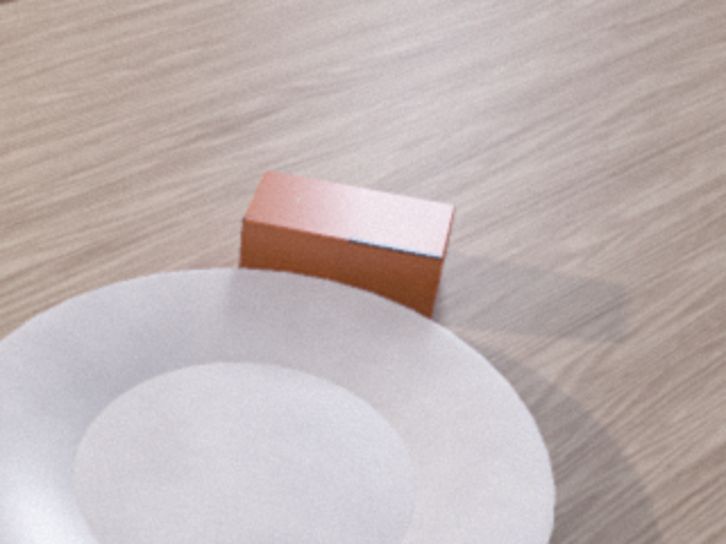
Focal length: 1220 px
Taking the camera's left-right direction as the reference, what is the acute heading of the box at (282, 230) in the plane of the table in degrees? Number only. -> 10
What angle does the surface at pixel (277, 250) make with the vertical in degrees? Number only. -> 0
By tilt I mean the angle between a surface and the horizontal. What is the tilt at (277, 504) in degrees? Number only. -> 0
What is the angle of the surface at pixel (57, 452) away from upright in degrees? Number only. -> 69
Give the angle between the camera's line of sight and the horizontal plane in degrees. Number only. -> 35
